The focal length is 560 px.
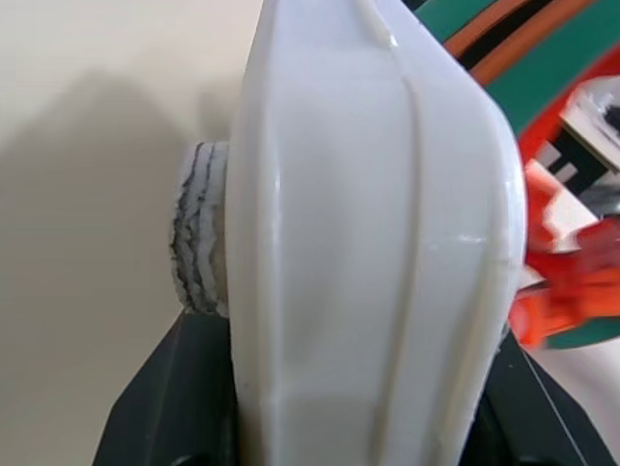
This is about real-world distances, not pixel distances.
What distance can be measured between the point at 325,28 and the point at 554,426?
5.6 centimetres

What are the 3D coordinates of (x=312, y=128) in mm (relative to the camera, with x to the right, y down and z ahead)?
(0, -11, 58)

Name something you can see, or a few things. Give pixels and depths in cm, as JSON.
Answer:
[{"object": "white box", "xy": [368, 263], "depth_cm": 5.5}]

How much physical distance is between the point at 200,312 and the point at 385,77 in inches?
1.51

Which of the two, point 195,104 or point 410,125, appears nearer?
point 410,125

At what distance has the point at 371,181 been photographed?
5.6cm

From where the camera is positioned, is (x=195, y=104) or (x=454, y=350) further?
(x=195, y=104)

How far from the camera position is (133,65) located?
0.868 feet

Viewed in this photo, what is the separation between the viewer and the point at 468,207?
5.7 centimetres

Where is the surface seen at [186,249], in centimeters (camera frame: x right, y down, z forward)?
(-1.6, 0.2, 6.9)

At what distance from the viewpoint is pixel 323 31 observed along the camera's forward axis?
0.07 meters

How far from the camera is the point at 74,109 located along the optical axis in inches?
8.85

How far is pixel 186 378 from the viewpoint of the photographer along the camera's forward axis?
0.07 meters

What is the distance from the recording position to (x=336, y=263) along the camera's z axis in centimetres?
5.5

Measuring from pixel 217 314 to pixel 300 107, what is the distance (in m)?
0.03

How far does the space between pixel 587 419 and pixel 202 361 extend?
0.05 metres

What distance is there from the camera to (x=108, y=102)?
9.42 inches

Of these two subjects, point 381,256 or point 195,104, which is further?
point 195,104
